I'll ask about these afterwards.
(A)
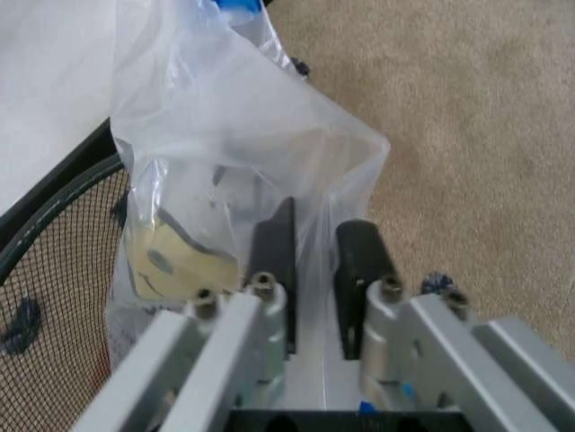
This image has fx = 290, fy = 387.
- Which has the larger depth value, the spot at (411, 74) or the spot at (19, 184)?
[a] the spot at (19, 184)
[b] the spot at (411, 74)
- b
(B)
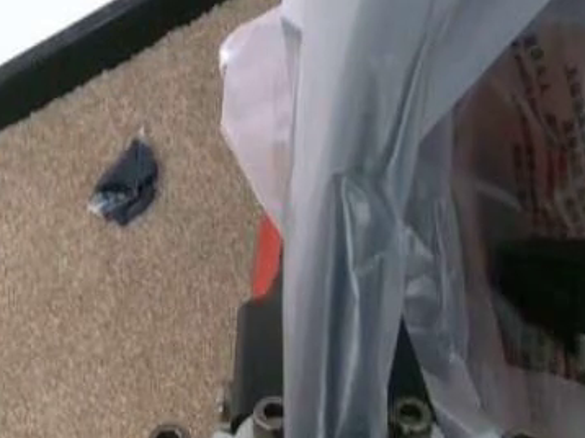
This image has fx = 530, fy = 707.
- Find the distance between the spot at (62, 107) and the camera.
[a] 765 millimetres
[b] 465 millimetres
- b
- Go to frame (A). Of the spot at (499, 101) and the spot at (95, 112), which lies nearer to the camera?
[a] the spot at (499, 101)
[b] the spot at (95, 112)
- b
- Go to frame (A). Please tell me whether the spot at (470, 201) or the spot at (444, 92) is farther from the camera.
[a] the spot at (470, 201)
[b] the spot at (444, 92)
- b
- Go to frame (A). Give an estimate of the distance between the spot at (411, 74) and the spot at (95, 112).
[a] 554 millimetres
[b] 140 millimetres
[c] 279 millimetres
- a
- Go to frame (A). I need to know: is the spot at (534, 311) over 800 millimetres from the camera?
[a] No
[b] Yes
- a
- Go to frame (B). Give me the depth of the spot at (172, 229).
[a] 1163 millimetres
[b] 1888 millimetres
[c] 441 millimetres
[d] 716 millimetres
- c
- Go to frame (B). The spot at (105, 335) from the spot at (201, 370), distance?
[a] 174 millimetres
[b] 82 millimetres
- b
